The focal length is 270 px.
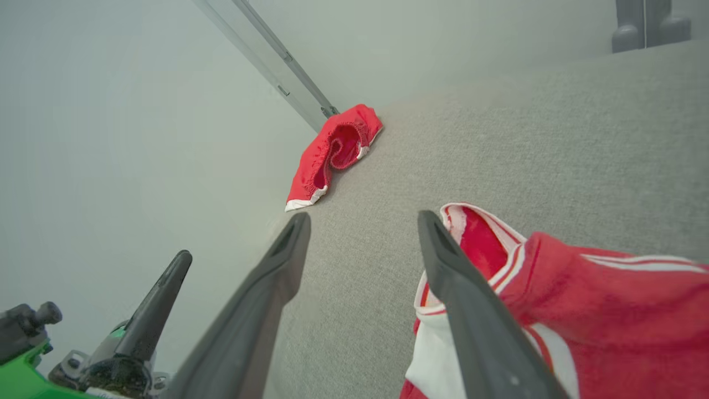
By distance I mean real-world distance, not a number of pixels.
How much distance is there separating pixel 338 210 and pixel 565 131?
285 mm

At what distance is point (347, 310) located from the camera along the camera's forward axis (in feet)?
0.959

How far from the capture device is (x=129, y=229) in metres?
0.703

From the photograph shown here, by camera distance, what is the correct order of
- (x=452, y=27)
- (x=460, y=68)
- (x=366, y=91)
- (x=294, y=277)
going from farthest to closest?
1. (x=366, y=91)
2. (x=460, y=68)
3. (x=452, y=27)
4. (x=294, y=277)

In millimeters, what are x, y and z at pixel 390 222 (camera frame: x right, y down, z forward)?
(43, 29, 320)

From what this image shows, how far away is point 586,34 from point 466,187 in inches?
20.09

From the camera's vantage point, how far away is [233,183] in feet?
2.848

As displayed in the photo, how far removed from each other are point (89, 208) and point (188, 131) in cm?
30.3

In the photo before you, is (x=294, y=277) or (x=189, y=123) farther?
(x=189, y=123)

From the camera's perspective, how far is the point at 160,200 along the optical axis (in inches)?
29.34

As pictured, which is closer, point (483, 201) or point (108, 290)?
point (483, 201)

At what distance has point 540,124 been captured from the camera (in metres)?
0.273

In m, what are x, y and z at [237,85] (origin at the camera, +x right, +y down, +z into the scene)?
(-0.358, -0.345, 0.833)

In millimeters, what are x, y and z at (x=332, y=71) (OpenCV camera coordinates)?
(-85, -484, 1046)

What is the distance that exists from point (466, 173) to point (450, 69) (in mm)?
585

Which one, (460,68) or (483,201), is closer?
(483,201)

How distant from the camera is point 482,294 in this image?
72 millimetres

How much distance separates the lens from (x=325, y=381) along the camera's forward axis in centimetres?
26.7

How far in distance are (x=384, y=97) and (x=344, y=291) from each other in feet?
2.779

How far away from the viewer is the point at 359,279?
0.995ft

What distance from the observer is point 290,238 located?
9.6 cm

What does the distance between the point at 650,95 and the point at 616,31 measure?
40.5 cm

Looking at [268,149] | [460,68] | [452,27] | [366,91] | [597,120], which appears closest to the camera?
[597,120]
